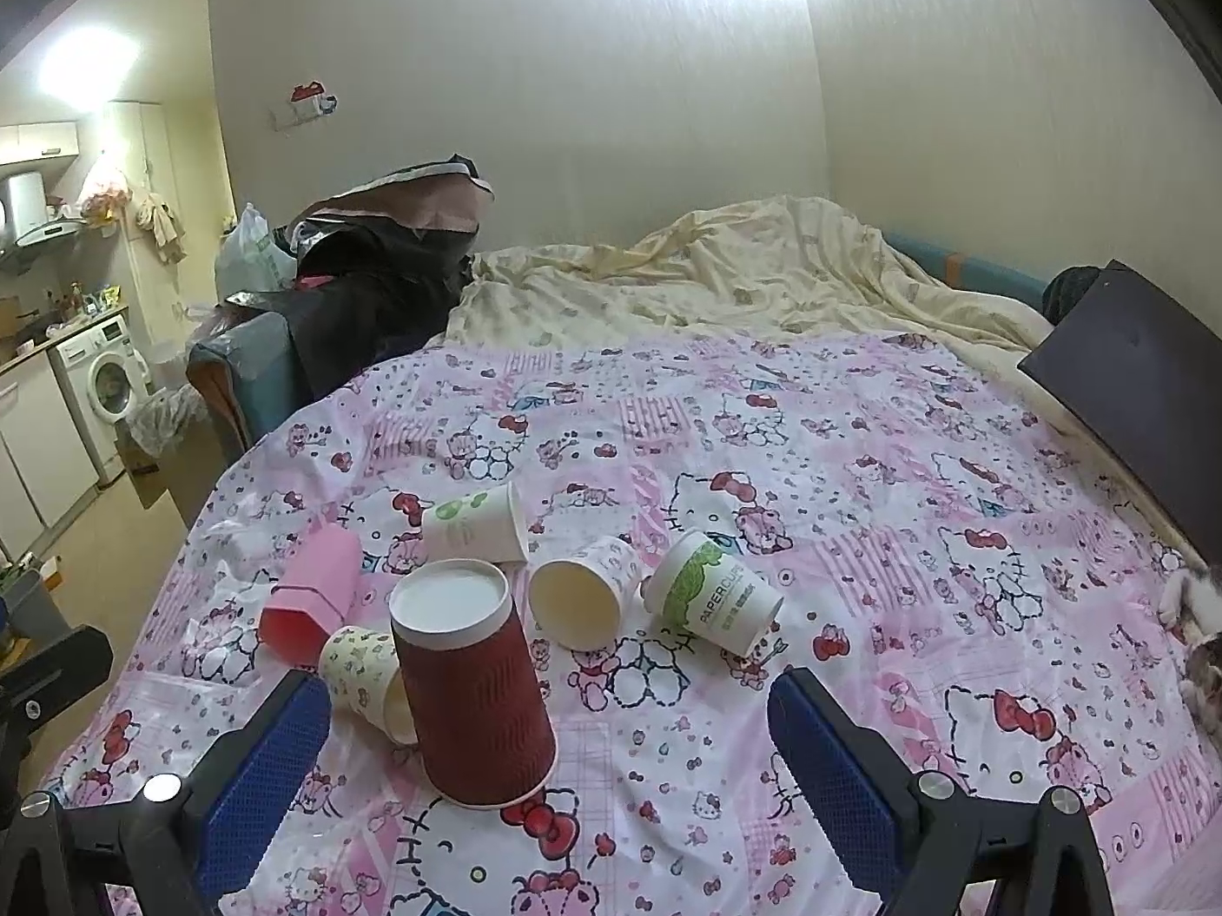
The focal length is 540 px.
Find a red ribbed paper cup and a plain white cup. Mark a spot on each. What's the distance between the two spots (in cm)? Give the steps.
Red ribbed paper cup: at (480, 718), depth: about 24.8 cm
Plain white cup: at (577, 596), depth: about 36.1 cm
Offset in the image plane: about 6.9 cm
Depth offset = 36.1 - 24.8 = 11.3 cm
Total distance = sqrt(offset in the image plane^2 + depth offset^2) = sqrt(6.9^2 + 11.3^2) = 13.2 cm
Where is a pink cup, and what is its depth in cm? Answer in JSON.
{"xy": [311, 601], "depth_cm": 36.4}
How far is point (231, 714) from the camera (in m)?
0.33
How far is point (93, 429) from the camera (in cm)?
194.8
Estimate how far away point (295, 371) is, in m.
0.71
